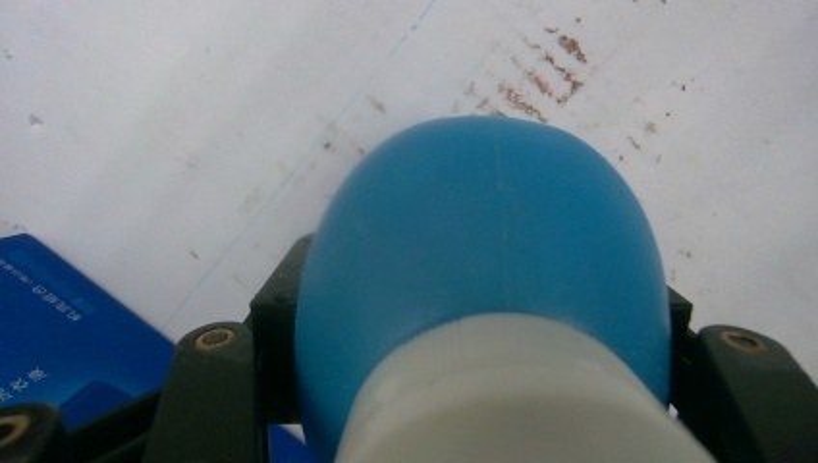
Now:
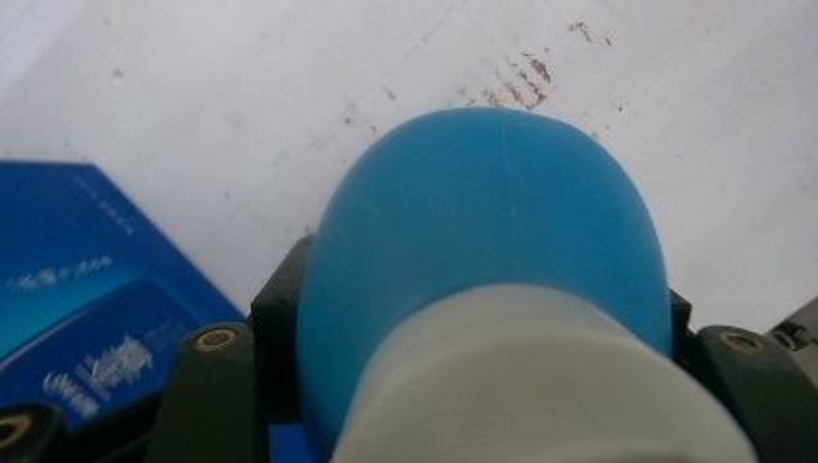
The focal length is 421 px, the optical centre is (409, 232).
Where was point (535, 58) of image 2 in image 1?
[563, 34]
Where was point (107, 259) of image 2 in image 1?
[38, 372]
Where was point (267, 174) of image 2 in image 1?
[237, 223]
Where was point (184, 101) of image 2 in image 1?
[122, 144]
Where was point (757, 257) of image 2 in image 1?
out of view
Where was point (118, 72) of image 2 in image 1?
[35, 118]
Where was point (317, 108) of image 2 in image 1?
[287, 135]
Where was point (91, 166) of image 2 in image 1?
[25, 238]
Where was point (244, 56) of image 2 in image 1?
[185, 79]
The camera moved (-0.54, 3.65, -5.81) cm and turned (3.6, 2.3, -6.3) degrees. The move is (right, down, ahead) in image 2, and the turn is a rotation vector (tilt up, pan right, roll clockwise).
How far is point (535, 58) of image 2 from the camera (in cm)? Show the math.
Same point in image 1: (563, 34)
Lens distortion: small
Corrected for the turn = (563, 34) rotated by (-3.6, -2.3, 6.3) degrees = (559, 84)
Disparity in y = 84 - 58 = 26 px
Pixels from centre = 84 - 232 = -148 px
Depth = (focal length * move down - pixels from centre * move ahead) / disparity = (421 * 3.65 - (-148) * (-5.81)) / 26 = (1536.65 - 859.88) / 26 = 676.77 / 26 = 26.0 cm
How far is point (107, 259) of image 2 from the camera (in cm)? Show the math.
Same point in image 1: (38, 372)
Lens distortion: small
Corrected for the turn = (38, 372) rotated by (-3.6, -2.3, 6.3) degrees = (-17, 363)
Disparity in x = -17 - 107 = -124 px
Pixels from centre = -17 - 409 = -426 px
Depth = (focal length * move right - pixels from centre * move ahead) / disparity = (421 * (-0.54) - (-426) * (-5.81)) / (-124) = (-227.34 - 2475.06) / (-124) = -2702.4 / (-124) = 21.8 cm
